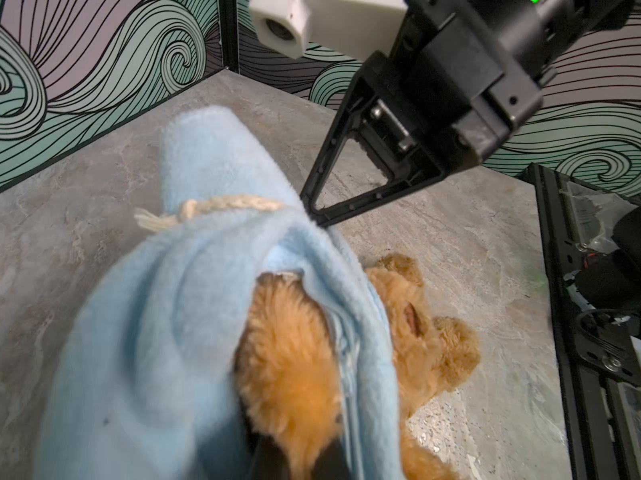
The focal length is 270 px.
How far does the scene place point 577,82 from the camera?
0.520 meters

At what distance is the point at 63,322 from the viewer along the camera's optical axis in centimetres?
24.6

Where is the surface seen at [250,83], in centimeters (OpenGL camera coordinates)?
(-16.7, 34.1, -62.4)

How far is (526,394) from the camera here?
11.98 inches

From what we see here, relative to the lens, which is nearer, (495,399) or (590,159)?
(495,399)

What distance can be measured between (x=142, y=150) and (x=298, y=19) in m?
0.395

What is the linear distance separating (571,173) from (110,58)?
895 mm

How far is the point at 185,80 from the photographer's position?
0.594 meters

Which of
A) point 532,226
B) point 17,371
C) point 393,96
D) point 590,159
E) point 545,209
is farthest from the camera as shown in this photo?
point 590,159

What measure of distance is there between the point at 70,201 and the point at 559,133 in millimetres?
838

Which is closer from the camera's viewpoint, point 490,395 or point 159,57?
point 490,395

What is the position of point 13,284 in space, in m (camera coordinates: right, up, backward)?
(-0.332, -0.044, -0.257)

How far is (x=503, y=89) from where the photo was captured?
0.108 meters

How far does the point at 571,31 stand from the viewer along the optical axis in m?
0.138

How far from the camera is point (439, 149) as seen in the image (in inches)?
5.19

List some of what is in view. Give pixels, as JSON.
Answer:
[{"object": "cream drawstring", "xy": [207, 208]}]

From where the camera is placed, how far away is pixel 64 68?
0.381 metres

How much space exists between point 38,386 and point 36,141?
1.177ft
